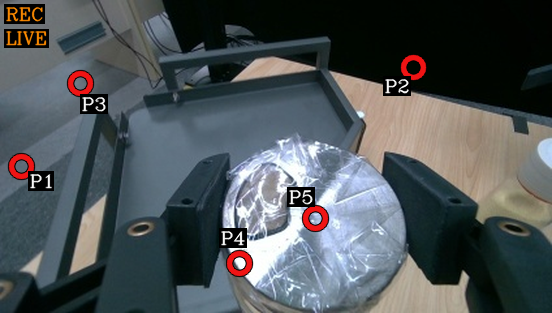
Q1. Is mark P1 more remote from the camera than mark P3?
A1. No.

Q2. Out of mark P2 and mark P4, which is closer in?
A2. Mark P4.

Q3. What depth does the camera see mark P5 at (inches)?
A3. 3.3 in.

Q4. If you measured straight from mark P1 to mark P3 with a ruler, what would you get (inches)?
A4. 27.3 in.

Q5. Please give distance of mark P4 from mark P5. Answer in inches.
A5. 1.0 in.

